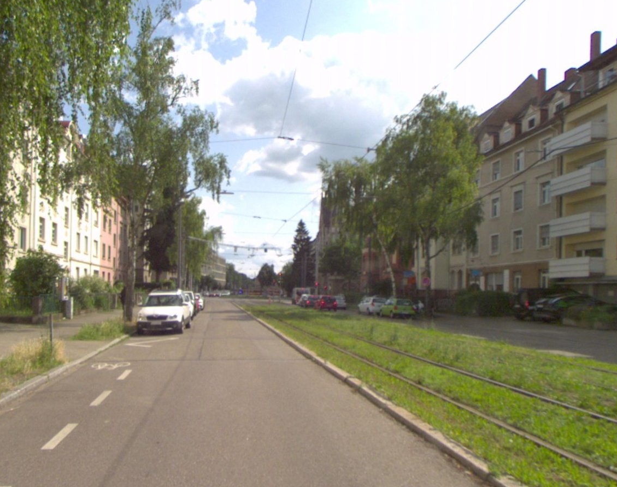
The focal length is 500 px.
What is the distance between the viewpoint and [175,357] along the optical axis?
38.6 feet

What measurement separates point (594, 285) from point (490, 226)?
13.4 meters

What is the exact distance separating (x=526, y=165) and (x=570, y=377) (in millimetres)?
35484

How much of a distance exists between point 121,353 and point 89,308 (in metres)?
15.1

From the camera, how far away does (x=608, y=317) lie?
25.9 meters

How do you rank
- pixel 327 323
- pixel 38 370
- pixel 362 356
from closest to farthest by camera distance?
1. pixel 38 370
2. pixel 362 356
3. pixel 327 323

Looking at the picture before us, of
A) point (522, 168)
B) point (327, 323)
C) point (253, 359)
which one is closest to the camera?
point (253, 359)

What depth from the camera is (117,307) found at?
107ft

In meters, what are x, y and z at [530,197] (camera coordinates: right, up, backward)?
(16.46, 3.29, -41.86)

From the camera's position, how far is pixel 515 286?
42789 mm

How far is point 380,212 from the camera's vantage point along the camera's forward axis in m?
42.2

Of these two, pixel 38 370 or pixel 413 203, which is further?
pixel 413 203

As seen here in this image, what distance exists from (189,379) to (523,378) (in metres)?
6.06

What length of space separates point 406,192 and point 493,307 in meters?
10.1

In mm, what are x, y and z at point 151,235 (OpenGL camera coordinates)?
(-22469, 1097, -67330)

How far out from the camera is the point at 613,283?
1303 inches

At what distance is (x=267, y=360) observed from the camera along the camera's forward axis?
11.1 metres

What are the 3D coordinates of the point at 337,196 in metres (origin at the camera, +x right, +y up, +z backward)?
(1.90, 3.87, -43.79)

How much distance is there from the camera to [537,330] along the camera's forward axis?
26.1m

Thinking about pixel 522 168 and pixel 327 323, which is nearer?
pixel 327 323

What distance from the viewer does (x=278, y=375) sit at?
9107mm

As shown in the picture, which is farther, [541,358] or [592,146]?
[592,146]

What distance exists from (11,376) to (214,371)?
3.82 metres
